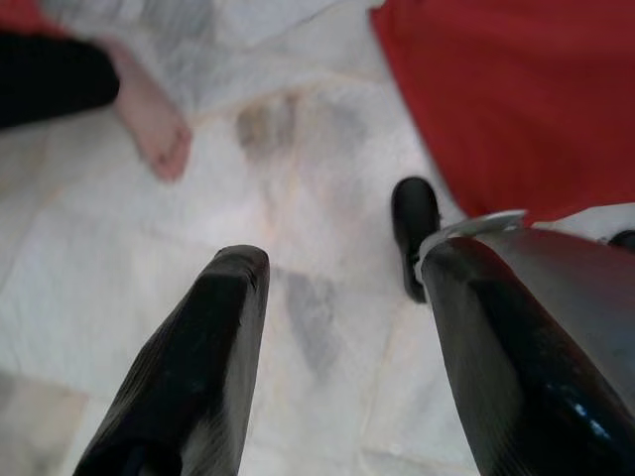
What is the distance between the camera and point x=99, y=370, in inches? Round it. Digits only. 28
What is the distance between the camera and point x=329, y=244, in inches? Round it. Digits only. 26
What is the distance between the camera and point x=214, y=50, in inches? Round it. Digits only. 25
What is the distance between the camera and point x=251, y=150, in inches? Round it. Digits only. 25
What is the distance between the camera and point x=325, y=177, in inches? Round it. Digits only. 25
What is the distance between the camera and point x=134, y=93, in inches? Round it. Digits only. 24
